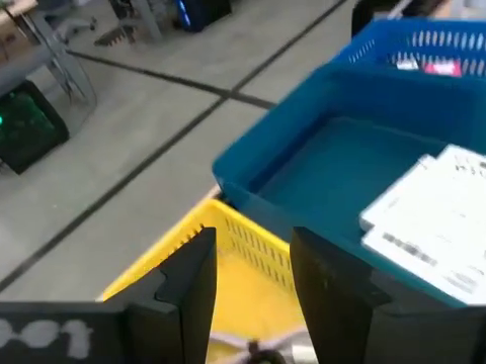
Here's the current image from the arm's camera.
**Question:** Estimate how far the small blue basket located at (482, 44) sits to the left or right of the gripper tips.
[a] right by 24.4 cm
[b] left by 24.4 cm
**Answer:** a

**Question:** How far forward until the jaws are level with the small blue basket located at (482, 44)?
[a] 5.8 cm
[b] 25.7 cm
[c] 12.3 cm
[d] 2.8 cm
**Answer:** b

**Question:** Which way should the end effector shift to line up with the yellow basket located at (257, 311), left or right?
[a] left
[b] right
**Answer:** b

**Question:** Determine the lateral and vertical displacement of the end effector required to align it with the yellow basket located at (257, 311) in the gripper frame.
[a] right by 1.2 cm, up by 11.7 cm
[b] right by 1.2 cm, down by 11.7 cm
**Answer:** b

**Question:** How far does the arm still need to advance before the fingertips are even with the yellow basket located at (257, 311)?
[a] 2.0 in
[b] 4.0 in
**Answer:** b

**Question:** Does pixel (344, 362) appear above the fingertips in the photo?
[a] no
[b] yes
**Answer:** a

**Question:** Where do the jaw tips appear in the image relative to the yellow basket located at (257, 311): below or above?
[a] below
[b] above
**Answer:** b

